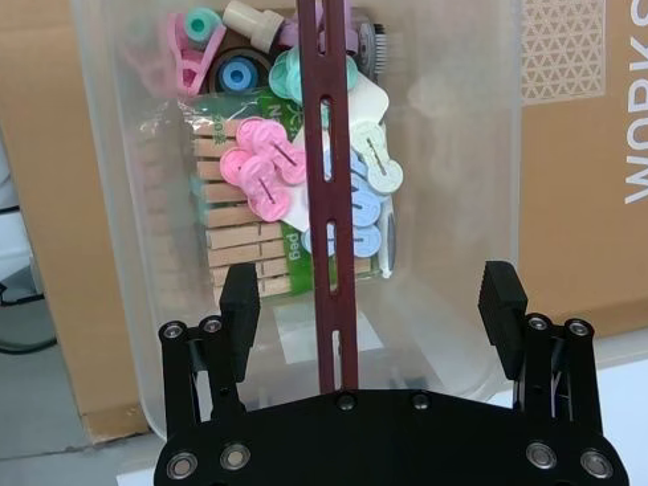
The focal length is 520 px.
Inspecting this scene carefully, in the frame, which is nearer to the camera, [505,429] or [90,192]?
[505,429]

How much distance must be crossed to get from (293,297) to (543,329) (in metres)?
0.246

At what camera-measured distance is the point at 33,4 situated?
334 millimetres

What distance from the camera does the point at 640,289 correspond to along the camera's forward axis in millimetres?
464

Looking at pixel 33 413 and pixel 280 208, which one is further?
pixel 33 413

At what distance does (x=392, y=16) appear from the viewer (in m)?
0.363

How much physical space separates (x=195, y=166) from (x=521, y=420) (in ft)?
0.914

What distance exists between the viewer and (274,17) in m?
0.340

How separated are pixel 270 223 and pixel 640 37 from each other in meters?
0.328

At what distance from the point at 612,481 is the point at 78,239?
365mm

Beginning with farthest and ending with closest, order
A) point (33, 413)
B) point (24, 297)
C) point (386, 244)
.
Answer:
1. point (33, 413)
2. point (24, 297)
3. point (386, 244)

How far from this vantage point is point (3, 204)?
1.651 feet

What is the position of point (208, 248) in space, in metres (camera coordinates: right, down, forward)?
(-0.078, 0.003, 0.355)

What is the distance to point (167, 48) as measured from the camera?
32.8 cm

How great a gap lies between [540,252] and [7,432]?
37.32 inches

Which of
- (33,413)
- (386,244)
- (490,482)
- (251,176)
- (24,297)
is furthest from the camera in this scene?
(33,413)

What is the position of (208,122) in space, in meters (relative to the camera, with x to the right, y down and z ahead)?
(-0.075, -0.079, 0.338)

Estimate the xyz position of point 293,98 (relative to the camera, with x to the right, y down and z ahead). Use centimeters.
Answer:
(-1.9, -9.2, 33.0)

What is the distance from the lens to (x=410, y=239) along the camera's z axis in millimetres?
417

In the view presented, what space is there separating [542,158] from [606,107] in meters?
0.066

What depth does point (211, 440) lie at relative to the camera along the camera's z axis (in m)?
0.115

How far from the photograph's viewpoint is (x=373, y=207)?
0.354 meters

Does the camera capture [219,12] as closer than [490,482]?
No
